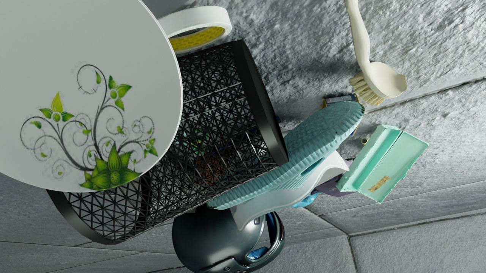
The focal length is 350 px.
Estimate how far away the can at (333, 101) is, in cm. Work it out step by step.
Edge pixels: (351, 93), (351, 136)
Physical size across the line of sight ≈ 7.9 cm
Apparent size = 136 - 93 = 43 px
Distance from the camera = focal length · physical size / apparent size = 350 · 7.9 / 43 = 64.3 cm
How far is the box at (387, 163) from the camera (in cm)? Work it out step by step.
Edge pixels: (336, 186), (427, 145)
Physical size across the line of sight ≈ 23.2 cm
Apparent size = √((427 - 336)² + (186 - 145)²) = 100 px
Distance from the camera = focal length · physical size / apparent size = 350 · 23.2 / 100 = 81.2 cm
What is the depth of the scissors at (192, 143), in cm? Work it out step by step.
Edge pixels: (174, 139), (204, 154)
Physical size across the line of sight ≈ 6.8 cm
Apparent size = √((204 - 174)² + (154 - 139)²) = 34 px
Distance from the camera = focal length · physical size / apparent size = 350 · 6.8 / 34 = 70.0 cm
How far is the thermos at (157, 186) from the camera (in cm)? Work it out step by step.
Edge pixels: (133, 212), (216, 156)
Physical size across the line of sight ≈ 22.4 cm
Apparent size = √((216 - 133)² + (212 - 156)²) = 100 px
Distance from the camera = focal length · physical size / apparent size = 350 · 22.4 / 100 = 78.4 cm
